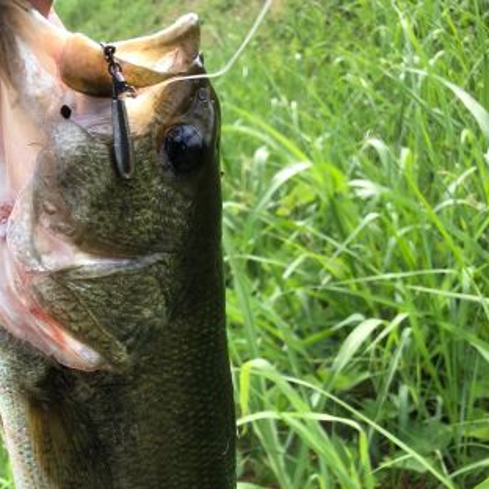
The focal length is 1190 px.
How far does the fishing lure lie from the point of view of this shot?
1. 46.2 cm
2. 13.0 cm
3. 24.5 cm
1
If I'm looking through this camera, how far away is the spot at pixel x=32, y=77?
1. 91.6 cm
2. 45.8 cm
2
What's the depth of the spot at pixel x=204, y=293 in this frame?
1. 49.7 cm
2. 23.2 cm
1
How far is the fishing lure located at x=119, y=115 located from the spot at pixel x=32, y=77?
1. 3.6 cm
2. 2.5 cm
1
What is the distance between the spot at pixel x=72, y=140 and the spot at pixel x=204, y=293, measured point to point?
1. 4.4 cm
2. 8.3 cm
2
Report the depth value at the spot at pixel x=72, y=140.
1. 76.4 cm
2. 47.0 cm
3. 17.7 cm
4. 28.8 cm
2
i need the depth for the spot at pixel x=209, y=372
1. 109.5 cm
2. 23.2 cm
3. 237.5 cm
4. 50.4 cm
4
